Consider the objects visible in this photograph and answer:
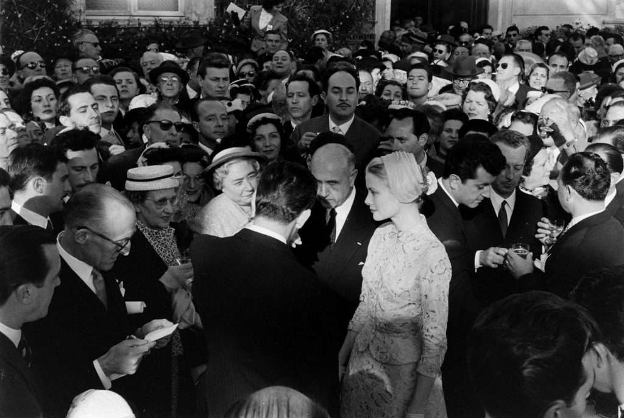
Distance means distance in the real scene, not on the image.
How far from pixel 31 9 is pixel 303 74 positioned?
6.49 meters

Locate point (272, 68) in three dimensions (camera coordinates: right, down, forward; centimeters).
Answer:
(-44, -156, 735)

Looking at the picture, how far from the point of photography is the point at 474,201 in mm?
3531

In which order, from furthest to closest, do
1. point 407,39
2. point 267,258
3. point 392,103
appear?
point 407,39
point 392,103
point 267,258

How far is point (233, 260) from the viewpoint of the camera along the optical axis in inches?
93.3

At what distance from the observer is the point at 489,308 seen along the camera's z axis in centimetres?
173

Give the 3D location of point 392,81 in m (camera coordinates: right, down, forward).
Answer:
(0.81, -1.28, 6.64)

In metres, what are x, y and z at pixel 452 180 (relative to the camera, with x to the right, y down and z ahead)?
(0.74, -0.15, 3.49)

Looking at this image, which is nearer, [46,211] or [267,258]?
[267,258]

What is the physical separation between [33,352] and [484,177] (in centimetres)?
228

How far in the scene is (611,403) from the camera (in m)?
2.71

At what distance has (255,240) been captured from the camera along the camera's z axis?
2.39 m

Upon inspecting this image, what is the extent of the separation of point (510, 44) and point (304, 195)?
10.5m

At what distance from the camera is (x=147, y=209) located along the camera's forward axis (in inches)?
134

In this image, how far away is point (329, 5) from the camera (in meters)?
12.3

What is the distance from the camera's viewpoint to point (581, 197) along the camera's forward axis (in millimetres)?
3252

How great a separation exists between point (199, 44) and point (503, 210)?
621cm

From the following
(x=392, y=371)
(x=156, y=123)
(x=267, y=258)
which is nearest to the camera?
(x=267, y=258)

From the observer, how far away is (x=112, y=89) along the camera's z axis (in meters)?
5.40

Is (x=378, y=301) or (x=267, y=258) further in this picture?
(x=378, y=301)

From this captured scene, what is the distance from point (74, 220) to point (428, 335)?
1.51 meters

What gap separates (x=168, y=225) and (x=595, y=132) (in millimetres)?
4872

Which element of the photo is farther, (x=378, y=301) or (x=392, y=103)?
(x=392, y=103)
